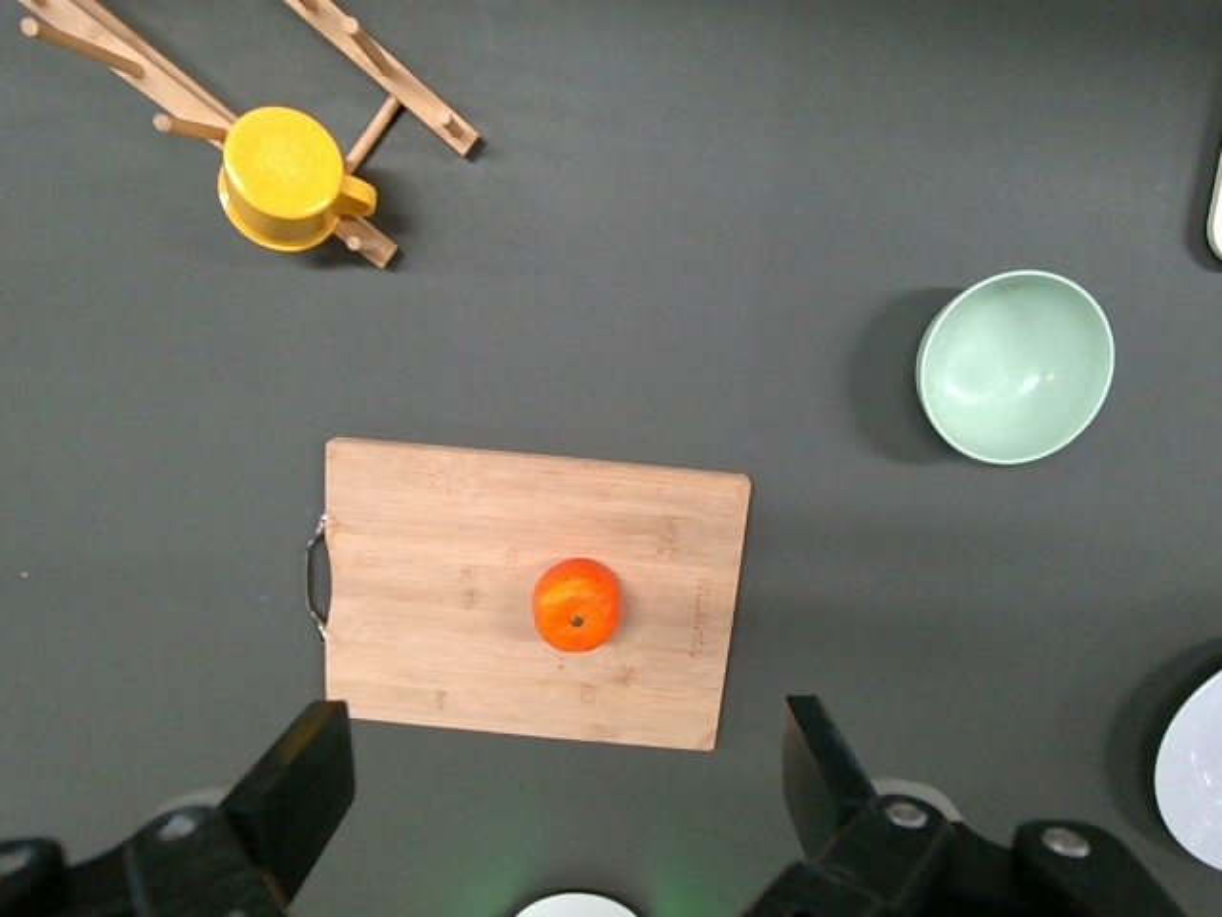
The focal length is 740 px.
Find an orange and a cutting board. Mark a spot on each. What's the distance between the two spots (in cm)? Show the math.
Orange: pixel (575, 600), depth ≈ 54.0 cm
Cutting board: pixel (443, 535), depth ≈ 58.7 cm
Difference in the image plane ≈ 11.5 cm
Depth difference = 58.7 − 54.0 = 4.7 cm
Distance = √(difference in the image plane² + depth difference²) = √(11.5² + 4.7²) = 12.4 cm
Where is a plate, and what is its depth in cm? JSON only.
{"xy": [1190, 753], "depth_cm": 60.4}
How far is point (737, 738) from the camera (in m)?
0.64
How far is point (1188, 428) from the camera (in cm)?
57.4
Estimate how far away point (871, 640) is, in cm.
61.5
